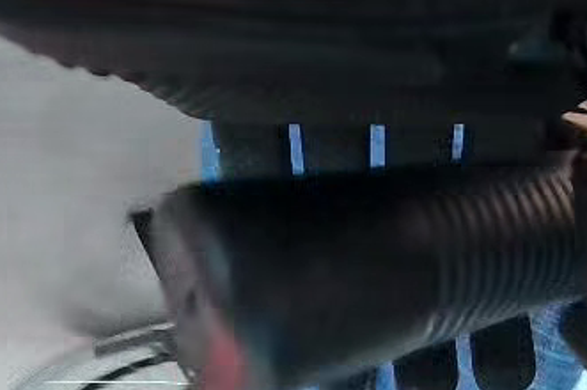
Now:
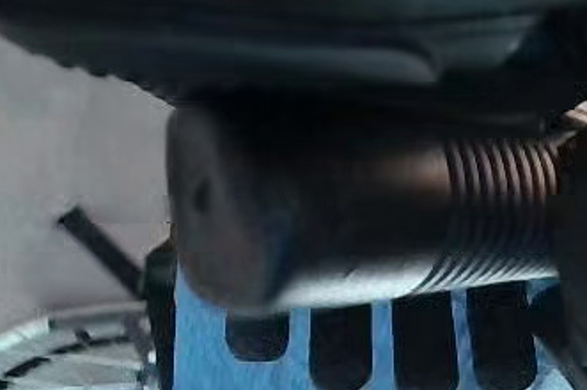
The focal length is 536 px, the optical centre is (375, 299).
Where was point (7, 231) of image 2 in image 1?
[47, 267]
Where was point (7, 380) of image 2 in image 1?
out of view
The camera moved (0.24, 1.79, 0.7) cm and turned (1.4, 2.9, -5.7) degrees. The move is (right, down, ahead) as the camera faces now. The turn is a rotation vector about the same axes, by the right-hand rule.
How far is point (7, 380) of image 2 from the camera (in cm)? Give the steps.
Same point in image 1: out of view, so can't triangulate
Estimated depth ≈ 68.0 cm
